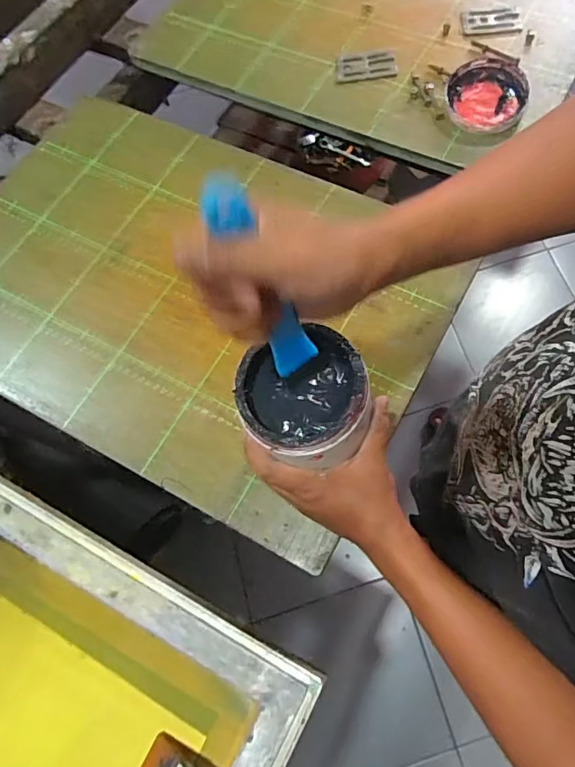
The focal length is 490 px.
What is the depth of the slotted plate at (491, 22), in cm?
69.6
